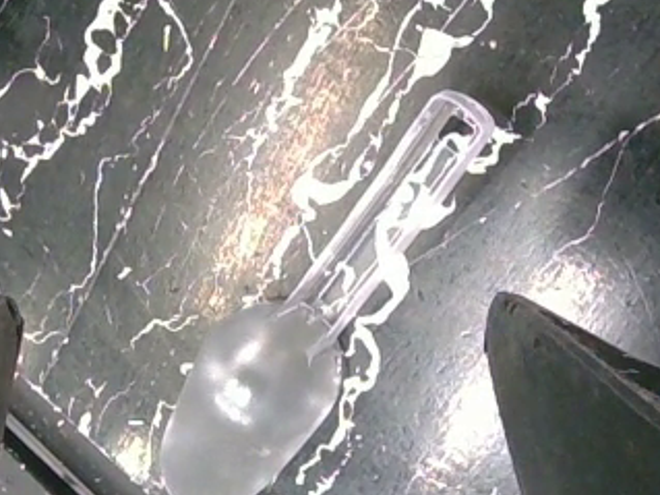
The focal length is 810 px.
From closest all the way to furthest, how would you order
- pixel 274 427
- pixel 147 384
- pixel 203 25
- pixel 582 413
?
pixel 582 413, pixel 274 427, pixel 203 25, pixel 147 384

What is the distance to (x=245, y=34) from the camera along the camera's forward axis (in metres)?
0.346

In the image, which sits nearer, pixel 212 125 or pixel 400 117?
pixel 400 117

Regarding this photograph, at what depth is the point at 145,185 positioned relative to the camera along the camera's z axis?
378mm

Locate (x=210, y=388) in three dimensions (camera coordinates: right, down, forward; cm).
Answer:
(-5.0, 5.8, 33.5)

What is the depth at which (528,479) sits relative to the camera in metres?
0.132

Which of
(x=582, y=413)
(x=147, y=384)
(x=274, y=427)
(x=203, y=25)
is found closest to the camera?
(x=582, y=413)

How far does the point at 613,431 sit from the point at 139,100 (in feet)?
1.020

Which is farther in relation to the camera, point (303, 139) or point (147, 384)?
point (147, 384)

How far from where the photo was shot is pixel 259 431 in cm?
32.3

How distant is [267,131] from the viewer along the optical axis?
0.349 meters

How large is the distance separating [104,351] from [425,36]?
0.720ft

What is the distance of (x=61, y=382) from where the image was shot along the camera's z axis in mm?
417

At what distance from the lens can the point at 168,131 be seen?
0.368 meters

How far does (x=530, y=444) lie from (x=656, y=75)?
0.200 metres

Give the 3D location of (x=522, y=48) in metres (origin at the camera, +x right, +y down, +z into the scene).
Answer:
(0.071, -0.074, 0.303)

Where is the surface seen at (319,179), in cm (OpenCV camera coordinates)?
(-0.5, -2.9, 34.3)

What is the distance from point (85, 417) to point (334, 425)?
14.0cm

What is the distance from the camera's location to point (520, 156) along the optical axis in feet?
1.016

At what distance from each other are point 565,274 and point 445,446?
0.087 meters

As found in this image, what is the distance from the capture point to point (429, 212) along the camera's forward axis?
1.071ft

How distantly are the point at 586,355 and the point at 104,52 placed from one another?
1.042 ft

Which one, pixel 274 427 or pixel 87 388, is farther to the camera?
pixel 87 388
